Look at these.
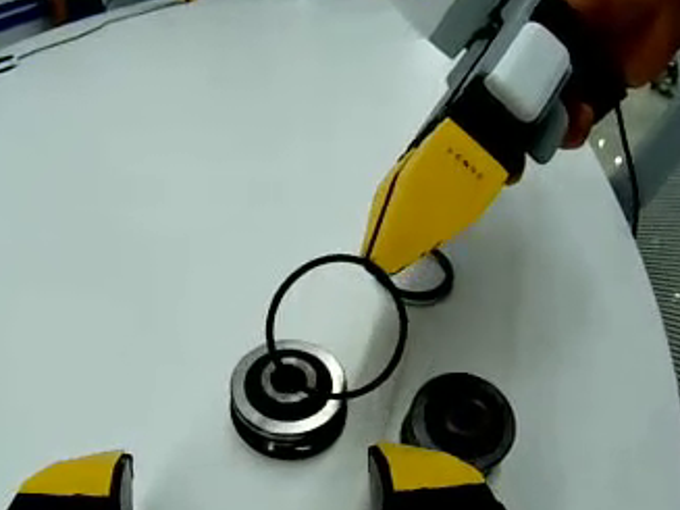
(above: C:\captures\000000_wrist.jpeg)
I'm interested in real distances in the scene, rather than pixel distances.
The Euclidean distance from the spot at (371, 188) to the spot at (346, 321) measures 12.0 centimetres.
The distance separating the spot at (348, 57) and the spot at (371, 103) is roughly 18.2 centimetres.
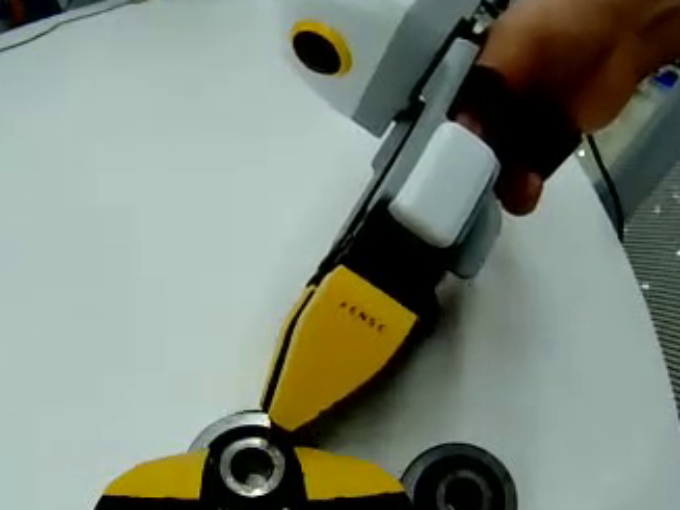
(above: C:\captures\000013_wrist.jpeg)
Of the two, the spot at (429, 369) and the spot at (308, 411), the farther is the spot at (429, 369).
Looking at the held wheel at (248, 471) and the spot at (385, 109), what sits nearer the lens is the held wheel at (248, 471).
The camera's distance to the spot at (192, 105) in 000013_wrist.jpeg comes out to 36.9 centimetres.
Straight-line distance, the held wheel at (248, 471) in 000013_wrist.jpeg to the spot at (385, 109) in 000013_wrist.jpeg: 14.6 centimetres.
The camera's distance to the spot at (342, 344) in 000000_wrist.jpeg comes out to 19.0 centimetres.
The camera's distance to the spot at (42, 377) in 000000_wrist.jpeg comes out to 15.3 centimetres.
